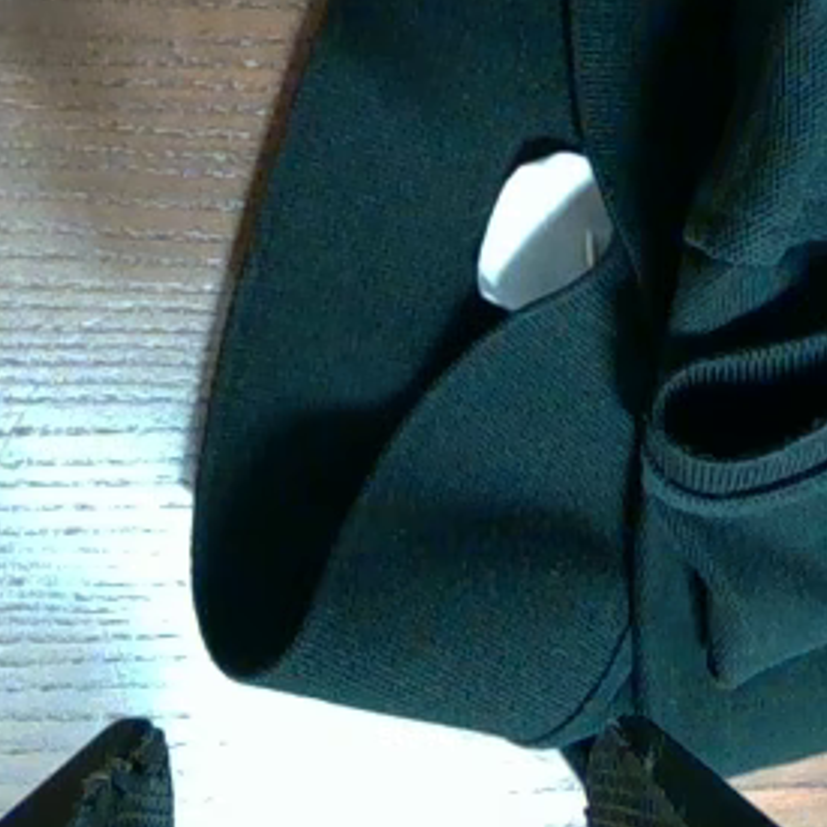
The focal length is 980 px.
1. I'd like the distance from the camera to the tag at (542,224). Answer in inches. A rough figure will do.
7 inches.
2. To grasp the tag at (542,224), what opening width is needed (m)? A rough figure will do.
0.02 meters.
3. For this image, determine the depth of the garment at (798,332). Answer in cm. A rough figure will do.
15 centimeters.
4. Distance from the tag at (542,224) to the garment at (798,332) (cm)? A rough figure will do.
4 centimeters.
